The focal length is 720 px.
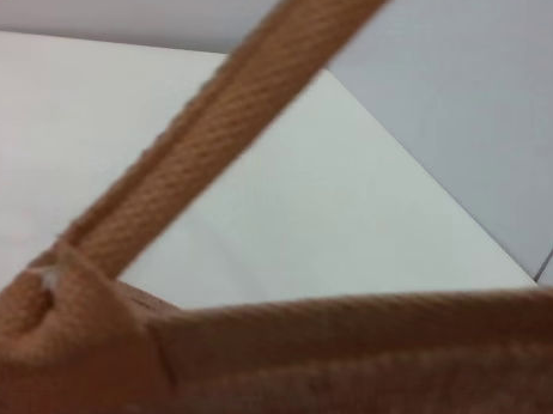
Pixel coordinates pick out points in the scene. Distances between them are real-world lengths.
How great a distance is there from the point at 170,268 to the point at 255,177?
0.14m

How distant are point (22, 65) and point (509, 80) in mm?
380

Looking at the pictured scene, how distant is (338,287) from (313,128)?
0.724 ft

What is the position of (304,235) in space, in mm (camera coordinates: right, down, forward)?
(19, 19, 482)

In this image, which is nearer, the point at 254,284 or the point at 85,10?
the point at 254,284

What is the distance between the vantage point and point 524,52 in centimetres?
51.4

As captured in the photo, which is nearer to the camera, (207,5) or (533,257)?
(533,257)

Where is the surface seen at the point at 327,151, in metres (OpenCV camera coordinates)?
(0.042, -0.046, 0.596)

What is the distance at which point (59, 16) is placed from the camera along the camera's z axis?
2.174 ft

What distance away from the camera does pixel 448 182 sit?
0.59 meters

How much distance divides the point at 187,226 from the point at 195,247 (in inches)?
0.85

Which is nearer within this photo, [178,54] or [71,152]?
[71,152]

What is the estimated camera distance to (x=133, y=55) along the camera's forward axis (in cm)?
66.2

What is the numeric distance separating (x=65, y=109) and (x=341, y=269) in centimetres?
24.7

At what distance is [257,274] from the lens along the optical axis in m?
0.43

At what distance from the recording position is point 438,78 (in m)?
0.60

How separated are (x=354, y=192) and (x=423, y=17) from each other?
173 mm

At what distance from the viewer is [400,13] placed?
25.34 inches

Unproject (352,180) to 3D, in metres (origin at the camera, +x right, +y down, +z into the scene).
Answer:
(0.059, -0.021, 0.566)

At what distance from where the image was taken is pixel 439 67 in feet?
1.96

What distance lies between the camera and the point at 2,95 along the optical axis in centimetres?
54.2
